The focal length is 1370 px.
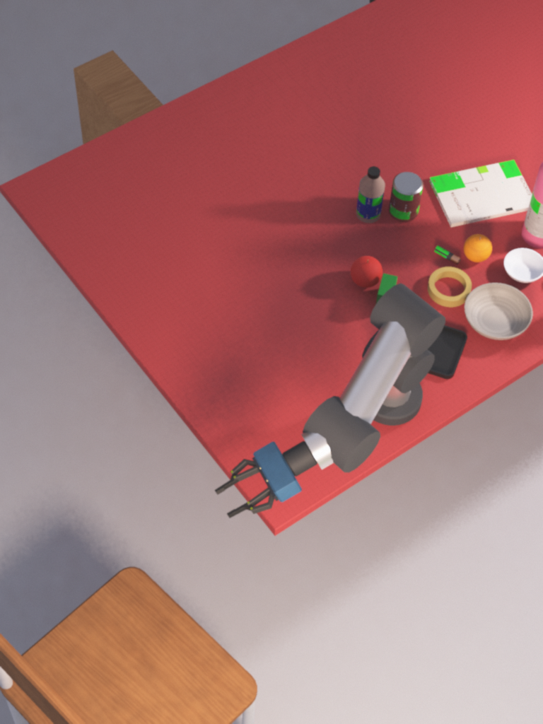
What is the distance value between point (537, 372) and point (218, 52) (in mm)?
1647

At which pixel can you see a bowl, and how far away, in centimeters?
(524, 265), 330.7 centimeters

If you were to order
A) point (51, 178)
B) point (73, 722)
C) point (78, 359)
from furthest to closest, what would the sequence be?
point (78, 359) > point (51, 178) > point (73, 722)

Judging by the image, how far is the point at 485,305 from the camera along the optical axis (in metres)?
3.236

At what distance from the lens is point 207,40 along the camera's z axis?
15.814 feet

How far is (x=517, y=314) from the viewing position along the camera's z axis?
3.218m

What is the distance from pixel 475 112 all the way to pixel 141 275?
3.325 ft

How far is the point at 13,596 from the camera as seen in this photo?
3631mm

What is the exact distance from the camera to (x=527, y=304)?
3203 mm

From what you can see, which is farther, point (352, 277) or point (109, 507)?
point (109, 507)

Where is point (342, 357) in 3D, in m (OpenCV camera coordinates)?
(0.164, -0.011, 3.149)

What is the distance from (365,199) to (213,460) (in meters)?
0.965

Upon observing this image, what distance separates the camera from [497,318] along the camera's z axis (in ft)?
10.555

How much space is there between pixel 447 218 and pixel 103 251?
2.795 feet

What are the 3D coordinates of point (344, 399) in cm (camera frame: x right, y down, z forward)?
(14.7, 7.4, 273.5)

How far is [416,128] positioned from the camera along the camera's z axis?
355.5cm

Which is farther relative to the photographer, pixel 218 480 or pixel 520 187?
pixel 218 480

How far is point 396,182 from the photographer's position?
3.304 m
